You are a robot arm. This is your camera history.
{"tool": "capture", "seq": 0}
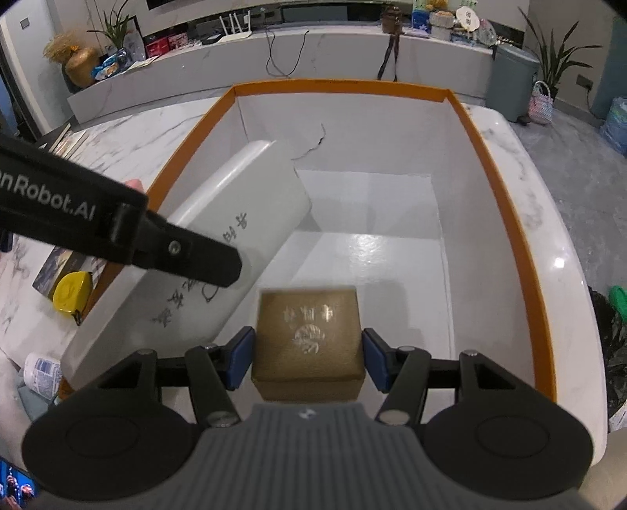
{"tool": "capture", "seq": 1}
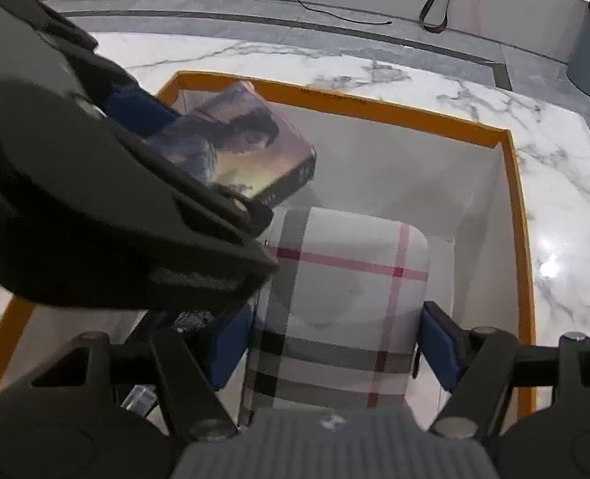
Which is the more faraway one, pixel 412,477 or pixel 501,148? pixel 501,148
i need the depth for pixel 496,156 8.1 inches
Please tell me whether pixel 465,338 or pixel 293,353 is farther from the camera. pixel 293,353
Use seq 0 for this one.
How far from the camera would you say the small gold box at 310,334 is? 4.8 inches
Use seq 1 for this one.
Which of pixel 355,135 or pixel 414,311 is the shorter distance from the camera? pixel 414,311
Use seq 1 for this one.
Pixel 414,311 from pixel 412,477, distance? 3.0 inches
